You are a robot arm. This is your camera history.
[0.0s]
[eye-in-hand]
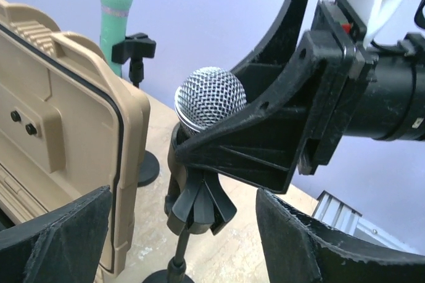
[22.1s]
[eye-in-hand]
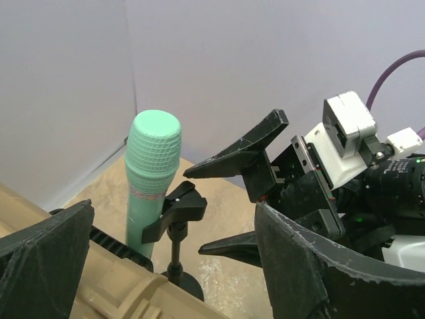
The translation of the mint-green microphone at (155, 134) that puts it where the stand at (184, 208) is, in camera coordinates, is 0.017m to the right, 0.068m down and 0.111m forward.
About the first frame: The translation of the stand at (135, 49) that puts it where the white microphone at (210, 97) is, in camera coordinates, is 0.103m to the right, 0.120m down and 0.232m back.
